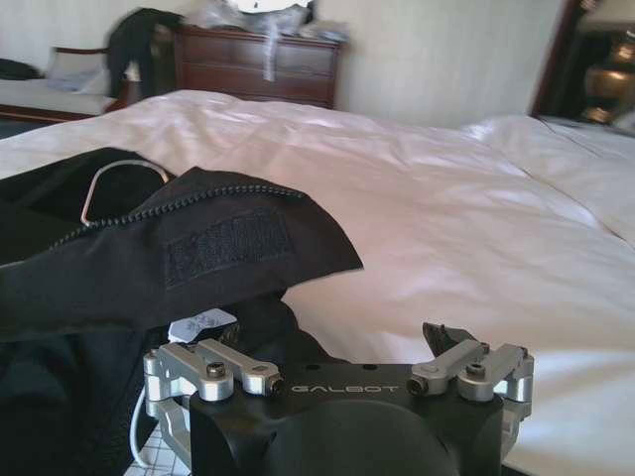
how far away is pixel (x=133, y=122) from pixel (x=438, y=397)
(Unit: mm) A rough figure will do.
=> about 989 millimetres
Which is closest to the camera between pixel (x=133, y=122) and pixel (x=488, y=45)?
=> pixel (x=133, y=122)
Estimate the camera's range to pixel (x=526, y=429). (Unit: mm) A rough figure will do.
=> about 246 millimetres
